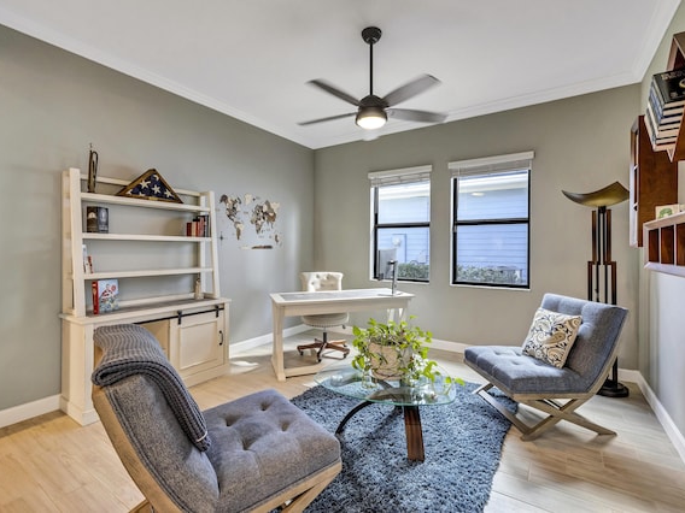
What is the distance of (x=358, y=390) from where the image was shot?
197 centimetres

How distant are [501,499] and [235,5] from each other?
326cm

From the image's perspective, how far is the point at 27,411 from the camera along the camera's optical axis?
251cm

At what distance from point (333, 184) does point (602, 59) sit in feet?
10.7

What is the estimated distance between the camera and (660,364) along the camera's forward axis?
2.42 metres

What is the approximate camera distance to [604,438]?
2137mm

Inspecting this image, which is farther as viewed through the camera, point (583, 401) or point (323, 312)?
point (323, 312)

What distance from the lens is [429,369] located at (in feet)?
6.43

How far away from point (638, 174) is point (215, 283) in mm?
3517

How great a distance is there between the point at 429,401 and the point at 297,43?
8.93ft

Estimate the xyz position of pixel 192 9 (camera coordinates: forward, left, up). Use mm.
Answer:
(2306, 1000, 1656)

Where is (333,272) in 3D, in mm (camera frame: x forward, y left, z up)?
(4556, 116, -217)

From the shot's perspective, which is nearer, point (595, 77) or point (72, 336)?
point (72, 336)

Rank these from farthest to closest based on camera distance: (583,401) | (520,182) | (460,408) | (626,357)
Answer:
(520,182) > (626,357) > (460,408) > (583,401)

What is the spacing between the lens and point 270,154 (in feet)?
14.7

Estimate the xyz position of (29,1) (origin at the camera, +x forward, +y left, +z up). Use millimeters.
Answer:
(2282, 2037, 1663)

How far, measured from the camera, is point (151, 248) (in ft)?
10.6

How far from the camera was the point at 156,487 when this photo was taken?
1.06 meters

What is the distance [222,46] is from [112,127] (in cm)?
118

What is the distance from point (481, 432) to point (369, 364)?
35.4 inches

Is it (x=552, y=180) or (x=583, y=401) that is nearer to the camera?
(x=583, y=401)

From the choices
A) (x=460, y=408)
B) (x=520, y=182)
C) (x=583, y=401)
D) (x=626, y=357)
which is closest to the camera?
(x=583, y=401)

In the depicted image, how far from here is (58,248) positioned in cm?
265
